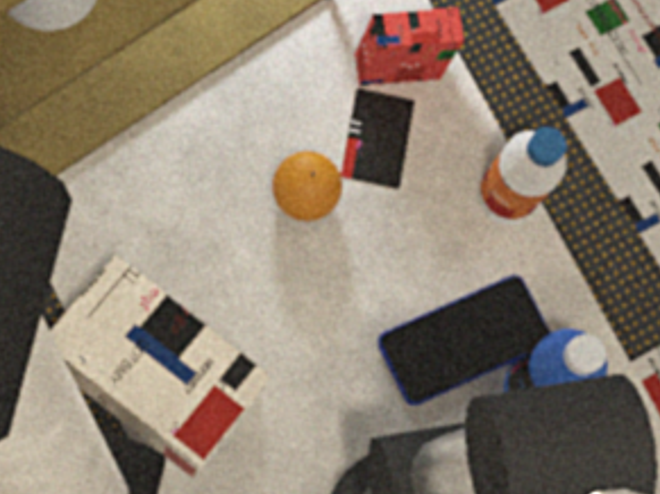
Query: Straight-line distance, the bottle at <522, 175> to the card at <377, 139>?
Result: 0.5ft.
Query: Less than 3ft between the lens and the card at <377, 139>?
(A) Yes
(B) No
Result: (B) No
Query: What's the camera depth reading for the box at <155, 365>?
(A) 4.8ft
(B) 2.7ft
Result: (A) 4.8ft
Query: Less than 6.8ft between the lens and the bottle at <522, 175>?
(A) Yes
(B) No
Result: (A) Yes
